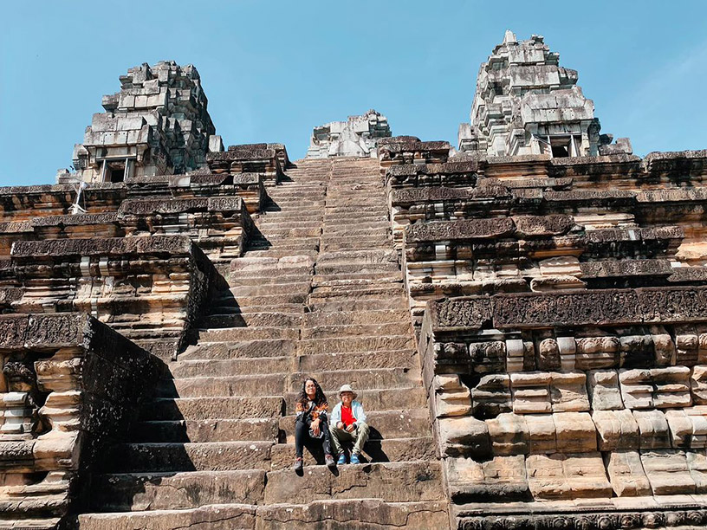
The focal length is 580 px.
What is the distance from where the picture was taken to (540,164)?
1166 cm

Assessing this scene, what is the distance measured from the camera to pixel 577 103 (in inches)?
678

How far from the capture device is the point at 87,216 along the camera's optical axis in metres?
9.79

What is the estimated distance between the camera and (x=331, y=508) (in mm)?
3928

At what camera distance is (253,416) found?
16.9 ft

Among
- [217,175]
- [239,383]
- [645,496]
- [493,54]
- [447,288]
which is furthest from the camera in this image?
[493,54]

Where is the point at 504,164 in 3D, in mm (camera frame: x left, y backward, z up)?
(-3075, -11703, 2035)

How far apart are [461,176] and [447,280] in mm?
4036

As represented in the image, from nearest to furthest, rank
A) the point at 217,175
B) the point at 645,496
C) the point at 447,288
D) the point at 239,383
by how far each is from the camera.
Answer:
the point at 645,496 → the point at 239,383 → the point at 447,288 → the point at 217,175

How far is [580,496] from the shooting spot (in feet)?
12.5

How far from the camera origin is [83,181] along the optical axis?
17203 millimetres

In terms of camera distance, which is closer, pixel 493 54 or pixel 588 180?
pixel 588 180

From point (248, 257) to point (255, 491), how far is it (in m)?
5.00

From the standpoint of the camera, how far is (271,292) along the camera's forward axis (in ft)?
24.8

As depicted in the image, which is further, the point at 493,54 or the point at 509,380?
the point at 493,54

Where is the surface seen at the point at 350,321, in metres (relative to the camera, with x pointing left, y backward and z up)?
(0.03, -6.61, -0.65)

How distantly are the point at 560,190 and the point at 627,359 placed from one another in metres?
6.92

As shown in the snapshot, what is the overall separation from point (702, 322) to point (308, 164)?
1258 centimetres

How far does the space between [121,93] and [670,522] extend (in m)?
26.2

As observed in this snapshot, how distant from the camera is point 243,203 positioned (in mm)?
9219

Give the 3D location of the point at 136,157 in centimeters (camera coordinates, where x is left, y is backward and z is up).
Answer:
(651, -1727, 324)

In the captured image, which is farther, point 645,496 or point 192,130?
point 192,130

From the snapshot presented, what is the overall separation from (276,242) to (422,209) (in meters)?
2.46
